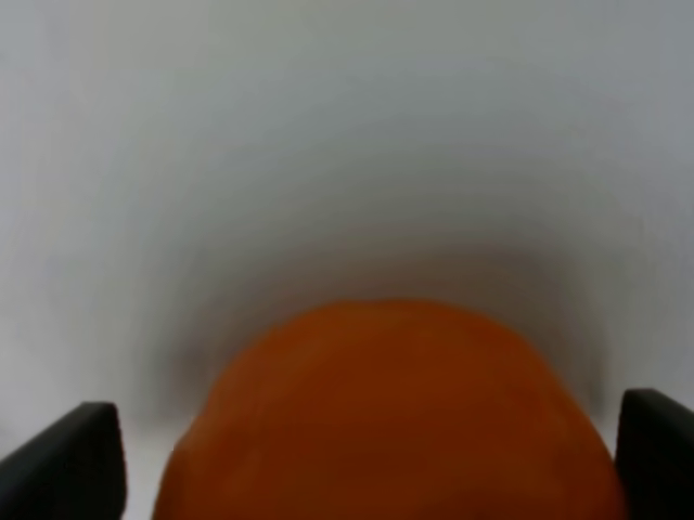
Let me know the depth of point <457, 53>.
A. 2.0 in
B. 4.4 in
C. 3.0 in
B
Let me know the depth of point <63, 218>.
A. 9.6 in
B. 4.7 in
B
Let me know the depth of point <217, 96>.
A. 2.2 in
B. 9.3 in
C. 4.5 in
C
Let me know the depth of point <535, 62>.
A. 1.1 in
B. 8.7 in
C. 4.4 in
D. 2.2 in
C
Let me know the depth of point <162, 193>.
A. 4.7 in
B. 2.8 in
A
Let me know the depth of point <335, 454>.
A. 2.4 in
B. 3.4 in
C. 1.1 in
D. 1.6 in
B
